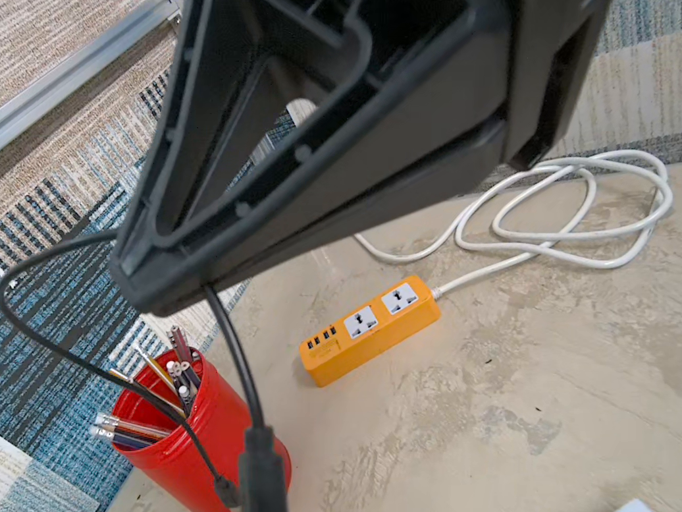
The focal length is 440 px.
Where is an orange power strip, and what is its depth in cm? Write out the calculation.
Location: (403, 308)
Edges: (306, 369), (431, 293)
Size in pixels = √((431 - 306)² + (369 - 293)²) = 146 px
Real size ≈ 15.6 cm
Depth = focal length × real size / size in pixels = 440 × 15.6 / 146 = 47.0 cm
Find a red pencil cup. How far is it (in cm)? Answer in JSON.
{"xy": [170, 462], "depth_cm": 35.8}
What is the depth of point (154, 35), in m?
0.66
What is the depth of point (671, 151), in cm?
48.7
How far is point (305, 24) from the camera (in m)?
0.08
